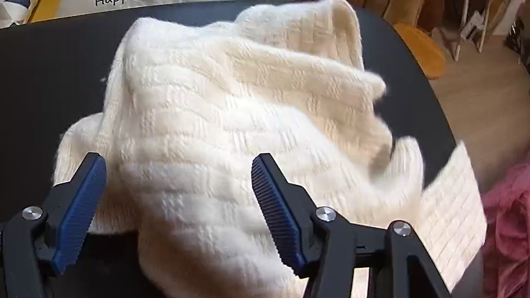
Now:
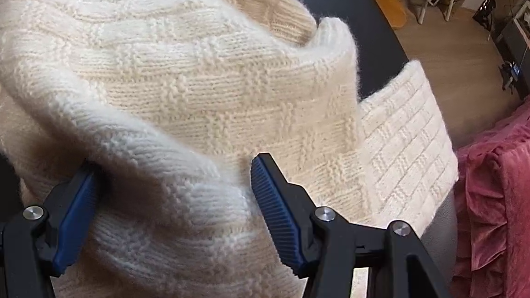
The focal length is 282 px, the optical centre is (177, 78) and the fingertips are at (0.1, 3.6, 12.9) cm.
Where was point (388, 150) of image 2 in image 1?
[435, 231]
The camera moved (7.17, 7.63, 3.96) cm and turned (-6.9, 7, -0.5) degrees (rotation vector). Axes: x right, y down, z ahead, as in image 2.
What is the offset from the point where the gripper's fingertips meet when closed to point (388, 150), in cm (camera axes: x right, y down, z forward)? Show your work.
In image 1: (435, 231)
Lens distortion: too large to triangulate
Depth by eye ≈ 16.7 cm
Right of the camera ≈ 16.3 cm
Down from the camera ≈ 5.5 cm
From the fingertips = (right, down, depth) - fingertips = (16.3, 5.5, 16.7) - (0.1, 3.6, 12.9) = (16.2, 1.9, 3.8) cm
Would closing now pinch that exact spot? no
